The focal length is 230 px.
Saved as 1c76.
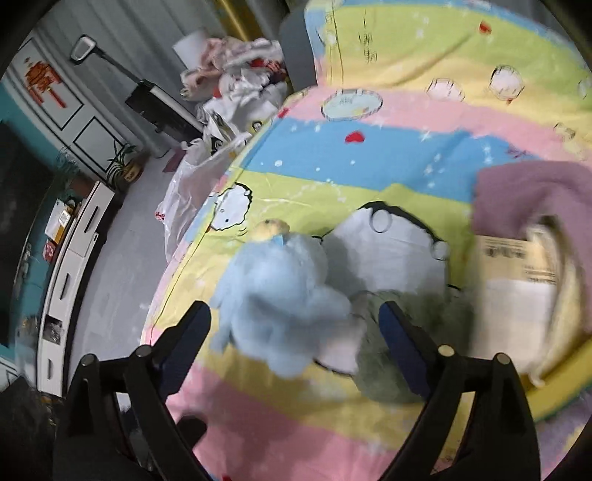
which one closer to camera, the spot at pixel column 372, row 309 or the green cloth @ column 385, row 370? The green cloth @ column 385, row 370 is the nearer one.
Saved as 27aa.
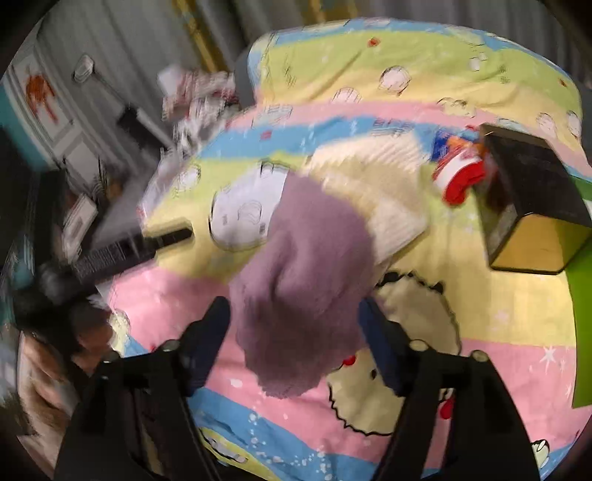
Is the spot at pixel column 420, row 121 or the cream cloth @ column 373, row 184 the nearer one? The cream cloth @ column 373, row 184, I think.
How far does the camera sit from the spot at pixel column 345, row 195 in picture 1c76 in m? I'd say 0.234 m.
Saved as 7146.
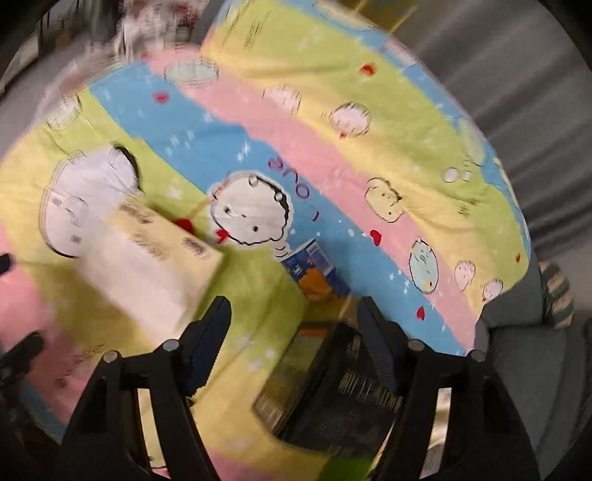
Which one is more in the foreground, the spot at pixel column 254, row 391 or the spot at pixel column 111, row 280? The nearer one is the spot at pixel column 111, row 280.
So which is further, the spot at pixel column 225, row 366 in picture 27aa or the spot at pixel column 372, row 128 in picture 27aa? The spot at pixel column 372, row 128 in picture 27aa.
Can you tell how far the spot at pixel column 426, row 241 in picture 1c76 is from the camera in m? Estimated at 0.183 m.
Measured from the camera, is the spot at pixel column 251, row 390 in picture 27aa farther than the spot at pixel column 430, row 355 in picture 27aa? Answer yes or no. Yes.
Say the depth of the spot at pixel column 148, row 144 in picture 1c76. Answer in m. 1.418 m from the camera.
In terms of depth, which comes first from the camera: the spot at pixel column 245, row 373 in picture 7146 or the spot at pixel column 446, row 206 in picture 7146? The spot at pixel column 245, row 373 in picture 7146, it seems.
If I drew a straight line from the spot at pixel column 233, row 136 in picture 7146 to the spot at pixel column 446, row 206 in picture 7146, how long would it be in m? I'd say 0.404 m.
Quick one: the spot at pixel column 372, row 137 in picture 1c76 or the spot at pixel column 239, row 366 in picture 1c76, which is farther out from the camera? The spot at pixel column 372, row 137 in picture 1c76 lies farther out.
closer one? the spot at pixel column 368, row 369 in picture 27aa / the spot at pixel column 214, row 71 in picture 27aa The spot at pixel column 368, row 369 in picture 27aa is closest.
